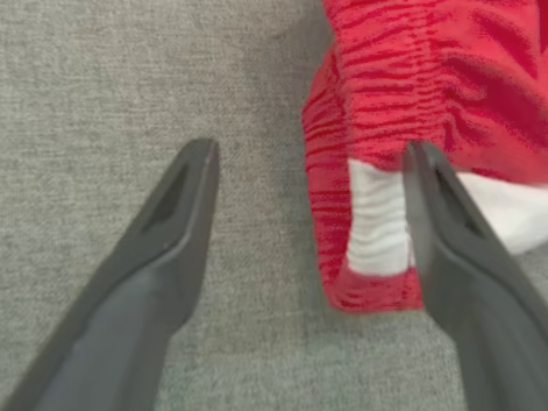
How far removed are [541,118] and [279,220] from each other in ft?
0.220

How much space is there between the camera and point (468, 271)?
78 millimetres

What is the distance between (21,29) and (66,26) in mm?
11

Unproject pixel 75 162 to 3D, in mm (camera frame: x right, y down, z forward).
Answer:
(-47, -10, 133)

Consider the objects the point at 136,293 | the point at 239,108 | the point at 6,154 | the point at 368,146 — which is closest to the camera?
the point at 136,293

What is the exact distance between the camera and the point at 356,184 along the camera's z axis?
10.5cm

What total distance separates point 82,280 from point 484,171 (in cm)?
8.9

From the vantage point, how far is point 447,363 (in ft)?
0.497

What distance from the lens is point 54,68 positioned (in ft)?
0.454

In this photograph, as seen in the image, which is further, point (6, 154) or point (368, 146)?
point (6, 154)

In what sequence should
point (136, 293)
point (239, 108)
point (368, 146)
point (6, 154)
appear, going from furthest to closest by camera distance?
1. point (239, 108)
2. point (6, 154)
3. point (368, 146)
4. point (136, 293)

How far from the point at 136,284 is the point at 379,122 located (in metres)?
0.050

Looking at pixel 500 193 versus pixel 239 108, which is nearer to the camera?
pixel 500 193

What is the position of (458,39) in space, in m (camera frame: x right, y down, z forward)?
(0.034, -0.031, 0.100)

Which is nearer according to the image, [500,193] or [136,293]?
[136,293]

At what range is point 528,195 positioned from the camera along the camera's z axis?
125mm

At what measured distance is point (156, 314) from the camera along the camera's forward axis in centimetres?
8.2

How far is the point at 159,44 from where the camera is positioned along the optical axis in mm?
150

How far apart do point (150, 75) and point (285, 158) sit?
0.138 feet

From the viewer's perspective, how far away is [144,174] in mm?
138

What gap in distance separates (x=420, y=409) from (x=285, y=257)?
51 mm

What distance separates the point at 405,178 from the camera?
98mm

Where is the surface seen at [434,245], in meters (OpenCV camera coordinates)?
(0.024, 0.006, 0.083)
